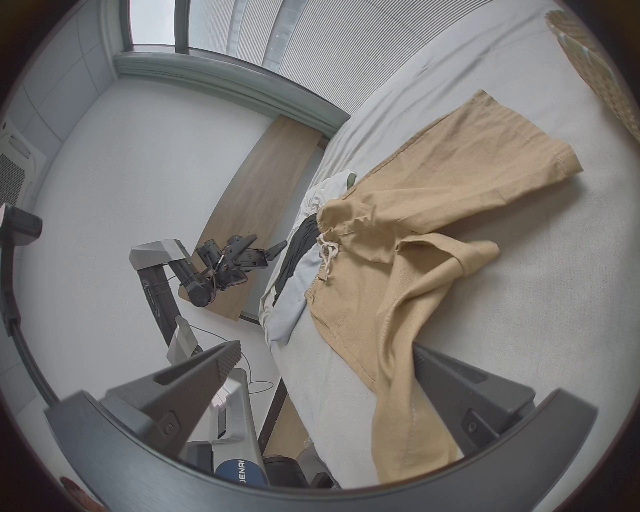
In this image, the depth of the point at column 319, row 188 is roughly 0.601 meters.
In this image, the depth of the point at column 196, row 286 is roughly 0.352 meters.
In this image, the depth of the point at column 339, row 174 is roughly 0.538 meters.
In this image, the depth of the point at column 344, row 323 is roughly 0.268 meters.
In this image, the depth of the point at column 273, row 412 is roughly 1.036 meters.
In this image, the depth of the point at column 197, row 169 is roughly 0.937 meters.
